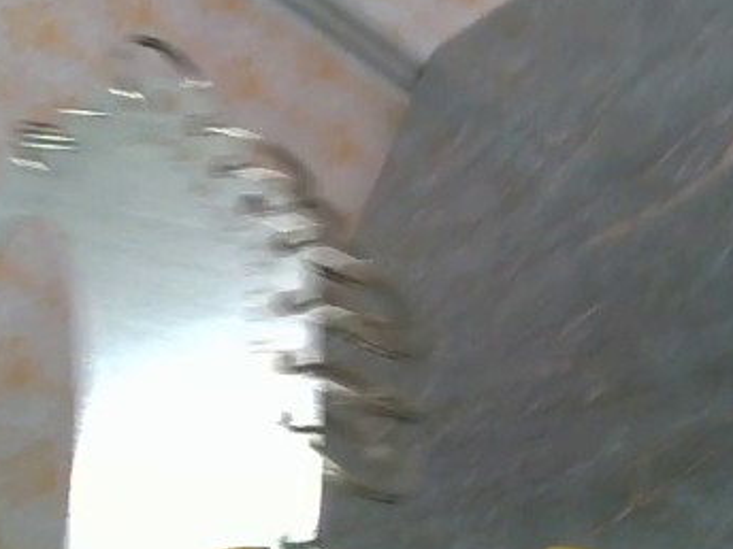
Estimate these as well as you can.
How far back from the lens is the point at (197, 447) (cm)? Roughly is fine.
It's 15 cm away.
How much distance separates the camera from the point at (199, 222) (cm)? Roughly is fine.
It's 15 cm away.
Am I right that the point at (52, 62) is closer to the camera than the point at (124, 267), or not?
No
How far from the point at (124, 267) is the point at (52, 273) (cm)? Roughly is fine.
Straight line: 64 cm.
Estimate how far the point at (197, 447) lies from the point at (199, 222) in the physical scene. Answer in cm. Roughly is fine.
Around 4 cm, point to point.
